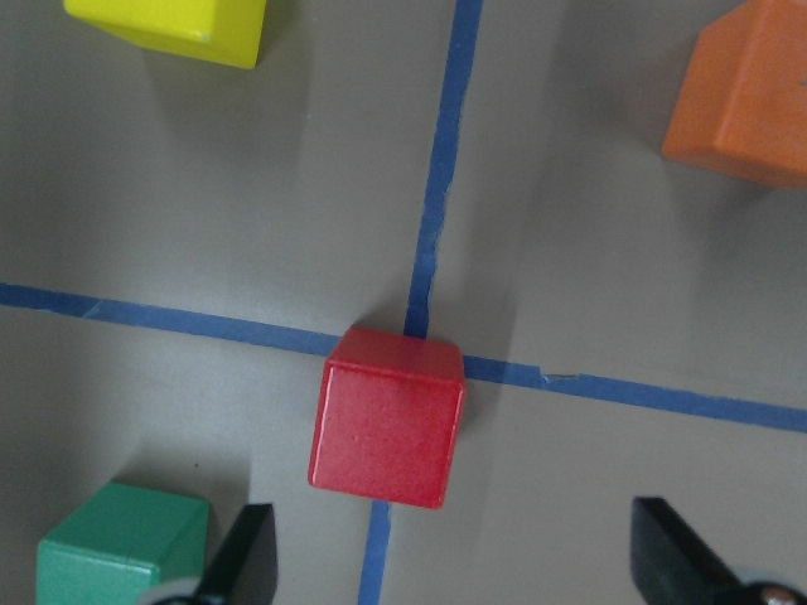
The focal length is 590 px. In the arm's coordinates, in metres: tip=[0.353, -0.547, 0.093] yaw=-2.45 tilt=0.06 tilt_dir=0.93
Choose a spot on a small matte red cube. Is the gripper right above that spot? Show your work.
Small matte red cube: pixel (388, 416)
Going straight down, the gripper lands at: (448, 452)
Error right in the picture: about -0.020 m
Error up in the picture: about 0.014 m
Picture right, in the arm's axes = (cos(yaw), sin(yaw)) = (cos(-2.45), sin(-2.45)) = (-0.770, -0.638)
Picture up, in the arm's axes = (-sin(yaw), cos(yaw)) = (0.638, -0.770)
Move = error right * picture right + error up * picture up = -0.020 * (-0.770, -0.638) + 0.014 * (0.638, -0.770) = (0.024, 0.002) m
Target = tip + move = (0.353, -0.547) + (0.024, 0.002) = (0.377, -0.545) m
Distance to move = sqrt(0.024^2 + 0.002^2) = 0.024 m
Lined up (within 0.02 m)? 0.024 >= 0.02, so no
